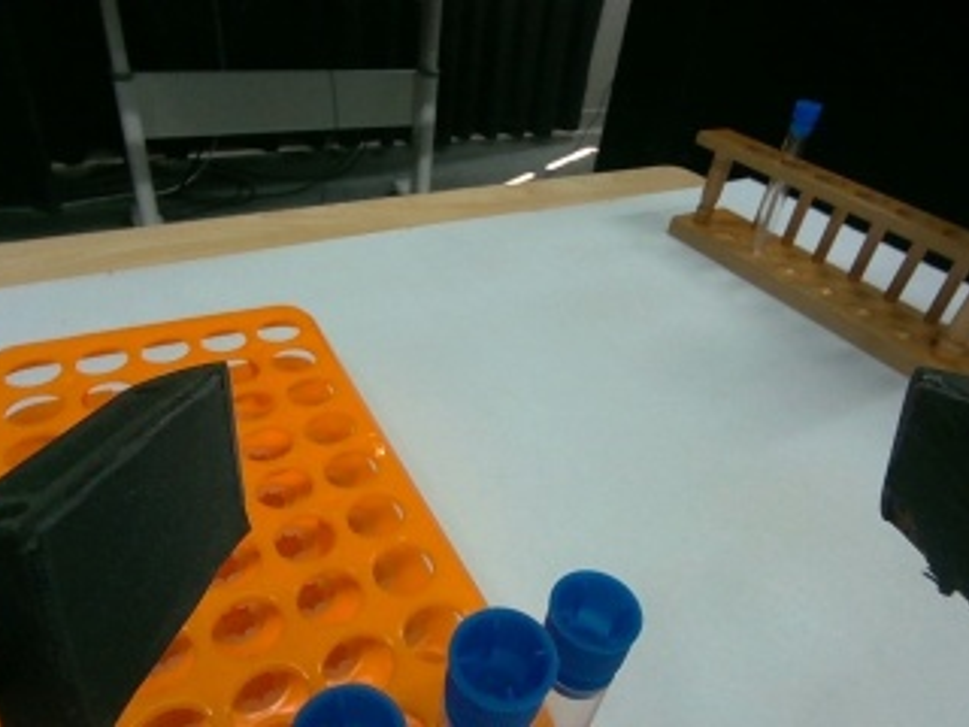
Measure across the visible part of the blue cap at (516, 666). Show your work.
Real span ≈ 1.7 cm
Edges: (446, 666), (558, 666)
Span in the image = 558 - 446 = 112 px
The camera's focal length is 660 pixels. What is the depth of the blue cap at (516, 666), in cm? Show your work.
Distance from the camera = focal length · real span / span in the image = 660 · 1.7 / 112 = 10.0 cm
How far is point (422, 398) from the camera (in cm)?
33.5
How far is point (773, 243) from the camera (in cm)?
52.4
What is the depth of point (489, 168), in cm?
242.5
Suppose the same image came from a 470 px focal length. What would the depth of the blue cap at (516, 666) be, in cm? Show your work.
Distance from the camera = focal length · real span / span in the image = 470 · 1.7 / 112 = 7.1 cm
